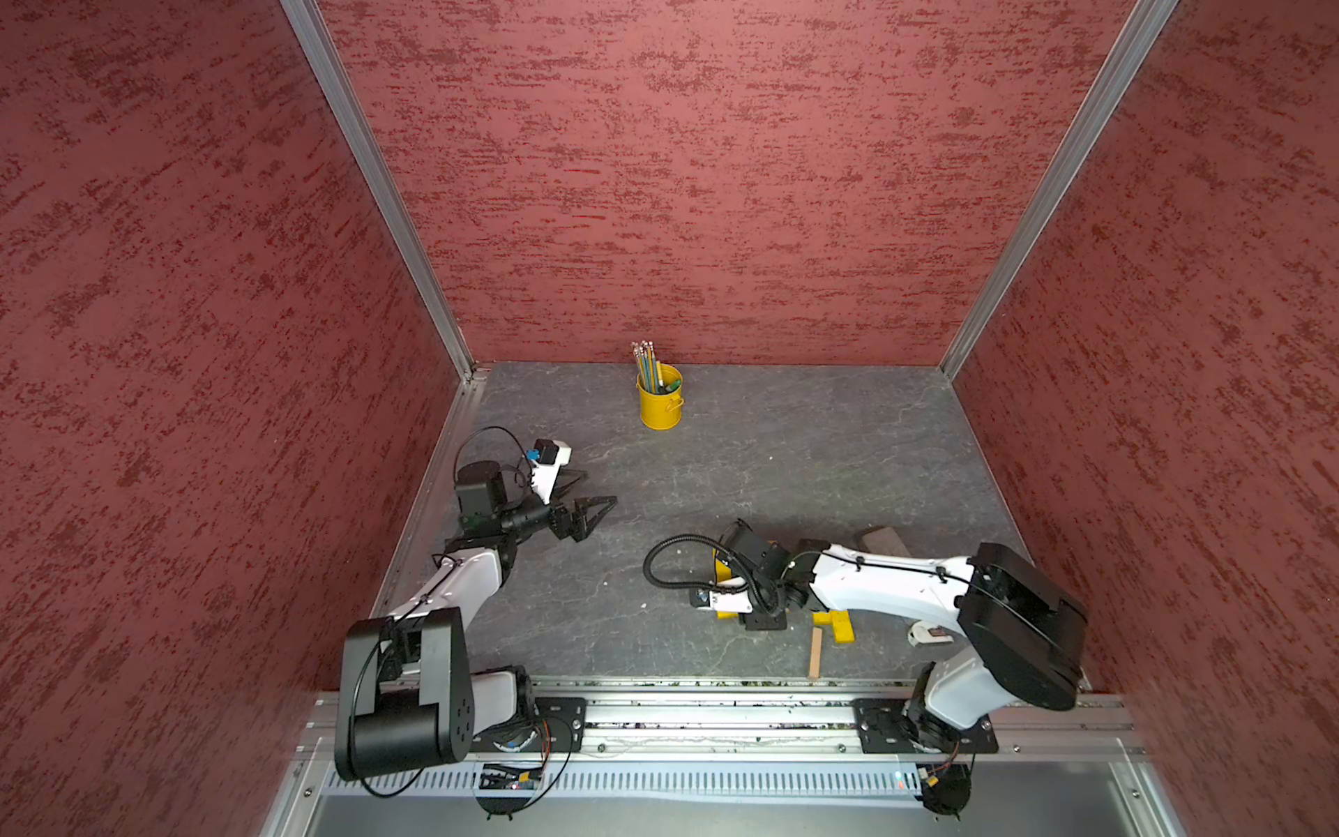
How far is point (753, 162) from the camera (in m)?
0.879
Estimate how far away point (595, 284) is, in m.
1.088
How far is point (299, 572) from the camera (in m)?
0.734
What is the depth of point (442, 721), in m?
0.419
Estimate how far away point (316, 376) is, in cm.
76.8
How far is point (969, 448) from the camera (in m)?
1.093
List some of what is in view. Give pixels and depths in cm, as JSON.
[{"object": "yellow metal pencil bucket", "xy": [663, 411], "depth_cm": 106.8}, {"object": "white slotted cable duct", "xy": [556, 779], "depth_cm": 70.5}, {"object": "bundle of coloured pencils", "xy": [650, 370], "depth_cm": 104.3}, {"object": "aluminium base rail", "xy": [769, 731], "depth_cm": 76.0}]
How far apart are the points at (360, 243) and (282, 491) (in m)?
0.438
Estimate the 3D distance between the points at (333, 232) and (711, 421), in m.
0.764
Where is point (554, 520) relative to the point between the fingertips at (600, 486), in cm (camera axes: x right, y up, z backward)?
-5.8, -4.1, 7.7
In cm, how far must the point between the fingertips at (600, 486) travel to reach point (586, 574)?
18.1
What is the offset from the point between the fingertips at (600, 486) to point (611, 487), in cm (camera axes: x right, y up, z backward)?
-0.9, -2.7, -18.2
